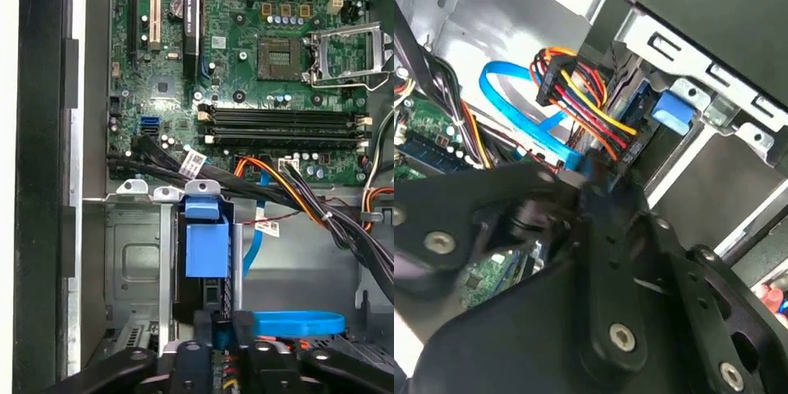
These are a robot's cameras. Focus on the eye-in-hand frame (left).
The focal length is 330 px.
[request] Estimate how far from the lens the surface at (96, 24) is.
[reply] 0.252 m
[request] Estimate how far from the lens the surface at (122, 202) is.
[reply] 0.166 m
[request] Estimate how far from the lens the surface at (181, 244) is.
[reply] 0.161 m
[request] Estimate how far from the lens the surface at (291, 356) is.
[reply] 0.108 m
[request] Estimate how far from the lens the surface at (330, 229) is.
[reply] 0.251 m
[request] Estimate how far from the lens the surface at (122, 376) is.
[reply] 0.098 m
